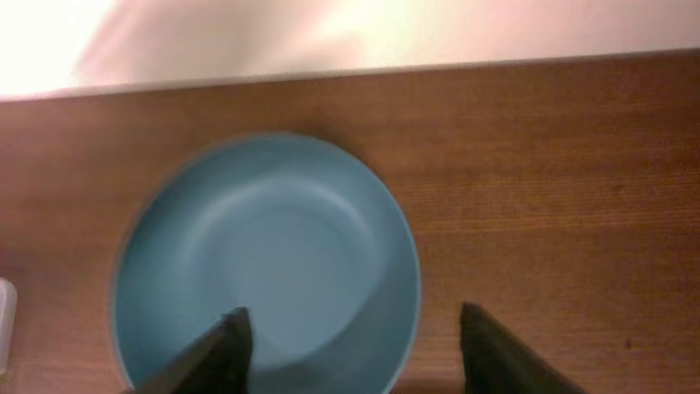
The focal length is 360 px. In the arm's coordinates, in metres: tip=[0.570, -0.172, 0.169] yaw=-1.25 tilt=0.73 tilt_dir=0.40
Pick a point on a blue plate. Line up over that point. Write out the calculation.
Blue plate: pixel (270, 234)
Going straight down, the gripper lands at: (365, 313)
Offset right in the picture ≈ -0.075 m
Offset up in the picture ≈ 0.059 m
Picture right, in the arm's axes = (cos(yaw), sin(yaw)) = (cos(-1.25), sin(-1.25)) = (0.315, -0.949)
Picture up, in the arm's axes = (-sin(yaw), cos(yaw)) = (0.949, 0.315)
Move = offset right · picture right + offset up · picture up = -0.075 · (0.315, -0.949) + 0.059 · (0.949, 0.315) = (0.032, 0.090) m
New position = tip + move = (0.570, -0.172) + (0.032, 0.090) = (0.602, -0.082) m
Distance to move = √(0.032² + 0.090²) = 0.096 m
Lined up before moving (within 0.02 m)? 0.096 ≥ 0.02, so no
